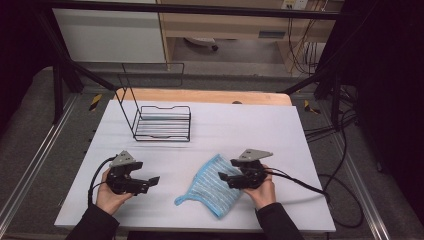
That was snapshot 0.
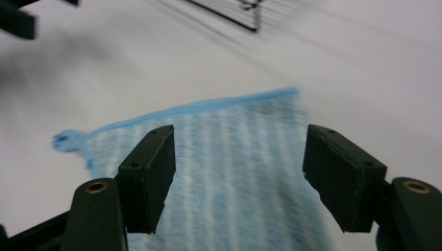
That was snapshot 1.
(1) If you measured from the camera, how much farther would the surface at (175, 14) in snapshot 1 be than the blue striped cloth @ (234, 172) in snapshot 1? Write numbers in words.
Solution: One hundred forty-six millimetres
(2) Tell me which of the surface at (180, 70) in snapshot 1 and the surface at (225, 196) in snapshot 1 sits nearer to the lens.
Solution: The surface at (225, 196) in snapshot 1
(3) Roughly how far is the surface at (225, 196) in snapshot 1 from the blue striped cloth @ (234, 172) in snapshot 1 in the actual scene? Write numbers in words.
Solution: Eighteen millimetres
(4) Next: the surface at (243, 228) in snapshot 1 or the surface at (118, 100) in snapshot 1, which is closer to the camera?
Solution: The surface at (243, 228) in snapshot 1
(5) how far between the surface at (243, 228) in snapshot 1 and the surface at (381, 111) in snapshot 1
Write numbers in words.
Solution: One hundred forty-four millimetres
